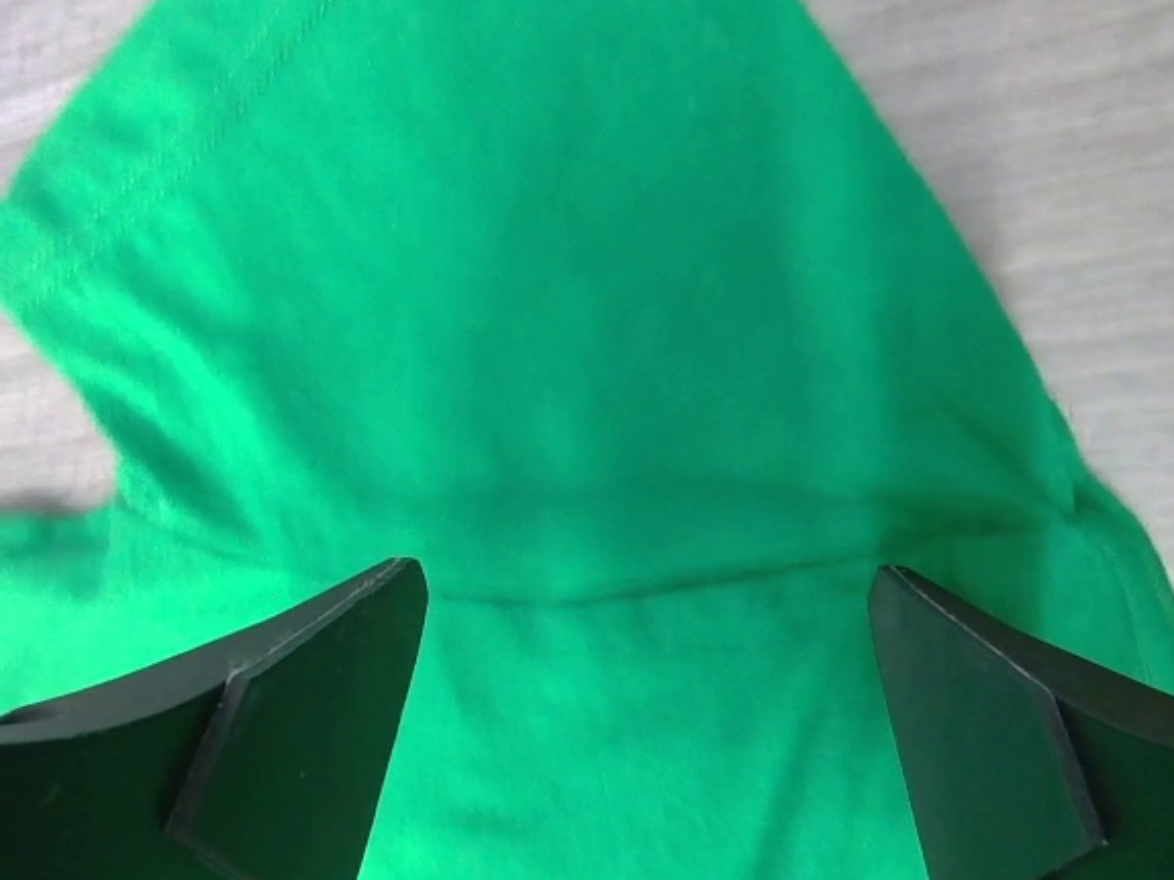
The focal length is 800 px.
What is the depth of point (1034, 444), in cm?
14.3
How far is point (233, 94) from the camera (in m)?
0.17
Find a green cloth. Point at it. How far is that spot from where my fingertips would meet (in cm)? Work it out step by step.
Where the fingertips would meet: at (641, 579), depth ≈ 14.9 cm
Green cloth: at (568, 299), depth ≈ 15.9 cm
Ahead = object depth - fingertip depth = 15.9 - 14.9 = 1.0 cm
Right of the fingertips ≈ -1.5 cm
Down from the fingertips ≈ -5.4 cm
Straight-line distance = √(ahead² + right² + down²) = √(1.0² + (-1.5)² + (-5.4)²) = 5.7 cm
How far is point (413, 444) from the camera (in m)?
0.17
